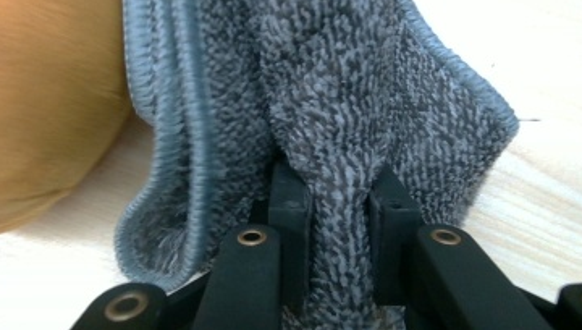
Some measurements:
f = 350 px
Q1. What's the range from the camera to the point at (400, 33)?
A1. ~0.097m

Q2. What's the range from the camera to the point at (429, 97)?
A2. ~0.094m

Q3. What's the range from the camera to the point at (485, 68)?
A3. ~0.141m

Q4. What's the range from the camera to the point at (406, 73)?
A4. ~0.096m

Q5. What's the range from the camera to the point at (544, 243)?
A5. ~0.125m

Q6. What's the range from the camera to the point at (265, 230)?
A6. ~0.071m

